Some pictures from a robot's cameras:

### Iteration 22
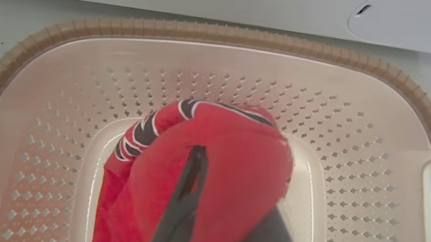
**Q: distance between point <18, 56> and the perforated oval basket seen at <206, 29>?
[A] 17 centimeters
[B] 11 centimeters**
B

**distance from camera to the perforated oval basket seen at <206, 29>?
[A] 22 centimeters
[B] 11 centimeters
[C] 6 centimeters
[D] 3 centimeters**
A

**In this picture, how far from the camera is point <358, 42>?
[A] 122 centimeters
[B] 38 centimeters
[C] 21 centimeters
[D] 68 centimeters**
B


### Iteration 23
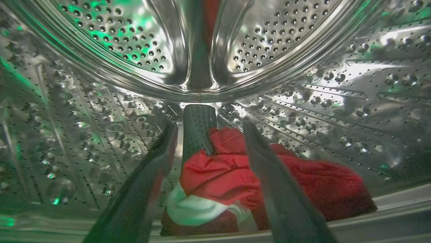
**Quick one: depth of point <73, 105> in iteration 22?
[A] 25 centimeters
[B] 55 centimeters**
A


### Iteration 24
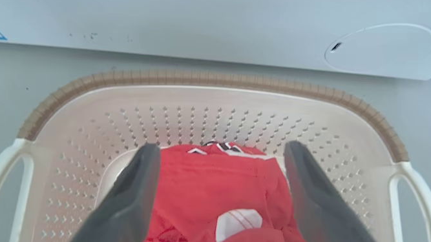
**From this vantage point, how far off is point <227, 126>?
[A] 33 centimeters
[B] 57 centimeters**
A

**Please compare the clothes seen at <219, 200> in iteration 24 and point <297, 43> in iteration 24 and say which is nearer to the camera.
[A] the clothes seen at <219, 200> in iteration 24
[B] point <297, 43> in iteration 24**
A

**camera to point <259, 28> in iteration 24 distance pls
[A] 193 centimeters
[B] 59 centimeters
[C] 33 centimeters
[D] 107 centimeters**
C

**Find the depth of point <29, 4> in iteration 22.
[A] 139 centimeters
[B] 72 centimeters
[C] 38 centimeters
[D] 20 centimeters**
C

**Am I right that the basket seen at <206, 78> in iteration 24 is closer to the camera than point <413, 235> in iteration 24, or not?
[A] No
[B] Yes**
B

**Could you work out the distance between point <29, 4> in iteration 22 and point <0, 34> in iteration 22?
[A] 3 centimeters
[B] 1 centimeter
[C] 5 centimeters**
C

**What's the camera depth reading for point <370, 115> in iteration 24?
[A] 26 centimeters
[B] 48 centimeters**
A

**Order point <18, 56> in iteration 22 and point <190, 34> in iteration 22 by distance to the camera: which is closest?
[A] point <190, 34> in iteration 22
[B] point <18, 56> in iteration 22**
B

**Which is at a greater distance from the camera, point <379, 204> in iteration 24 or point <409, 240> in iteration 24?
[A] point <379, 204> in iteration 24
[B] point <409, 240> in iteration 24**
B

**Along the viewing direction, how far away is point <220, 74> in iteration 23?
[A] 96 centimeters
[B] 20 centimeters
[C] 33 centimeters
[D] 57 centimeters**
C

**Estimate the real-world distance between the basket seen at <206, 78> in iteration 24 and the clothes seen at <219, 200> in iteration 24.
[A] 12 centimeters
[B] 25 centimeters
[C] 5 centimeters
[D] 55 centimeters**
A

